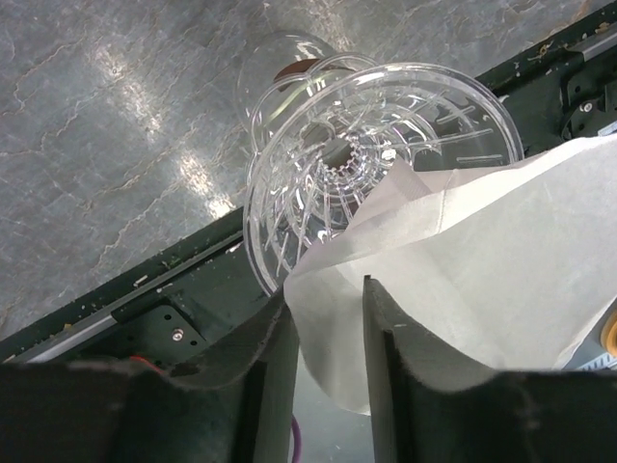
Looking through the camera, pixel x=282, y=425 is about 9.4 cm away.
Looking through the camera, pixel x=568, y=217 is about 13.7 cm away.
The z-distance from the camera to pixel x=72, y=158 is 31.6 cm.
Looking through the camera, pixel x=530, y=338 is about 15.5 cm away.
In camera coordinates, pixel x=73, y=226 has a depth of 34.0 cm.
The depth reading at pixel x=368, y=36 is 31.5 cm.
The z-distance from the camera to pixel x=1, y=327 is 37.0 cm.
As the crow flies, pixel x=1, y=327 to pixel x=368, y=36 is 38.9 cm.
